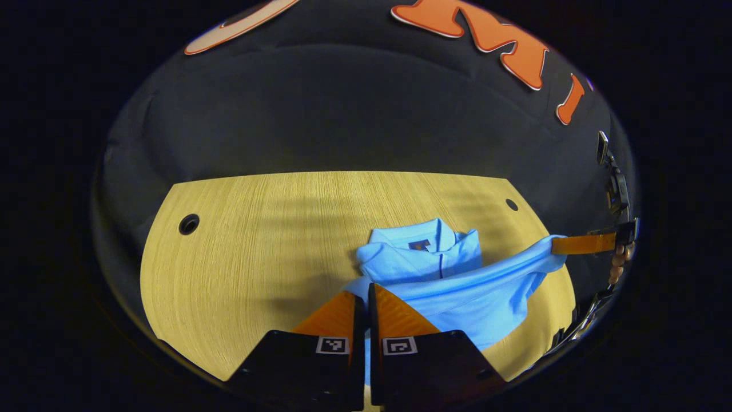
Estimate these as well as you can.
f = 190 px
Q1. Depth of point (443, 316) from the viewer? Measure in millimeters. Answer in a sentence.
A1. The camera sees point (443, 316) at a depth of 203 millimeters.

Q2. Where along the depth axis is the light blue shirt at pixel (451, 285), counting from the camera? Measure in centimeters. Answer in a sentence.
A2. Seen from the camera, the light blue shirt at pixel (451, 285) lies at a depth of 18.9 centimeters.

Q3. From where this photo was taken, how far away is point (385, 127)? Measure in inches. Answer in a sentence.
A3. The depth of point (385, 127) is 11.5 inches.

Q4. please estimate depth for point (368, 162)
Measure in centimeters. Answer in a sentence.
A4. In this image, the depth of point (368, 162) is roughly 37.6 centimeters.

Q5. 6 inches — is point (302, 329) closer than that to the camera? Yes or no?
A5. Yes.

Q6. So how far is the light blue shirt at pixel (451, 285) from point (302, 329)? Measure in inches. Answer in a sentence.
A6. distance from the light blue shirt at pixel (451, 285) to point (302, 329) is roughly 7.2 inches

